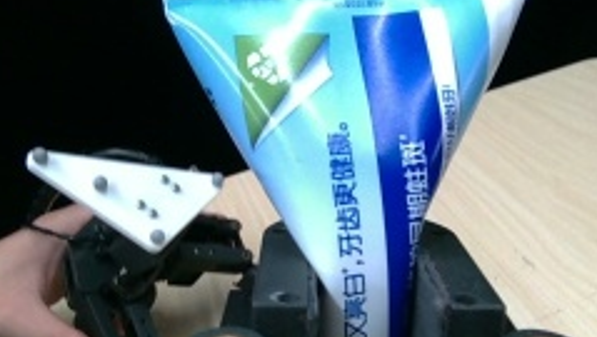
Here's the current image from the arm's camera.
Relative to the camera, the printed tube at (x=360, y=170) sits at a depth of 8.1 cm.
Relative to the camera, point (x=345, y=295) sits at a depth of 8.4 cm.
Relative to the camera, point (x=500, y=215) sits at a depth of 39.6 cm.
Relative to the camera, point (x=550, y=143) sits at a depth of 46.1 cm.
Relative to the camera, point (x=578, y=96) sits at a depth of 51.5 cm.
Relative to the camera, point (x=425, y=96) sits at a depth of 8.1 cm.
